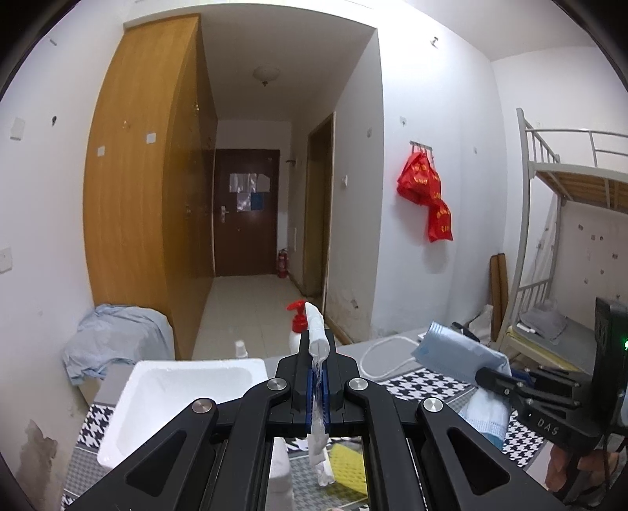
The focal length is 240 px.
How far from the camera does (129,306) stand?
1146 mm

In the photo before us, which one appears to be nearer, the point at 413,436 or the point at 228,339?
the point at 413,436

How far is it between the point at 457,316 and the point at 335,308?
1121 millimetres

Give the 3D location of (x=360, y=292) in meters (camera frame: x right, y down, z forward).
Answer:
(0.321, 0.135, 1.696)

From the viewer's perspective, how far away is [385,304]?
61.71 inches

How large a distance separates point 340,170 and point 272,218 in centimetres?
210.4

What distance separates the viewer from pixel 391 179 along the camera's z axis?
135.4 centimetres

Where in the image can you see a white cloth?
(317, 334)

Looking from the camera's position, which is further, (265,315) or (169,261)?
(265,315)

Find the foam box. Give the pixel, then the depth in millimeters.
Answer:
[181,397], 258 millimeters

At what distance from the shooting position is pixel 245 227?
12.094ft

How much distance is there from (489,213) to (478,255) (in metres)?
0.411

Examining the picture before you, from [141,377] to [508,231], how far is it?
2.771 m

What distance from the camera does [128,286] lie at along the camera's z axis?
1129mm

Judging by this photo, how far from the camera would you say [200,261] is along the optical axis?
2.447 meters

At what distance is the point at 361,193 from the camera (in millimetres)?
1609

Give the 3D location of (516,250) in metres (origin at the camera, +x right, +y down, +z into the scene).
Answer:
(2.000, -0.225, 1.783)

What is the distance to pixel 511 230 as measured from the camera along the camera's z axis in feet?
5.944

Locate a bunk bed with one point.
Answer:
(568, 188)

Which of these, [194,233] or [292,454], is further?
[194,233]
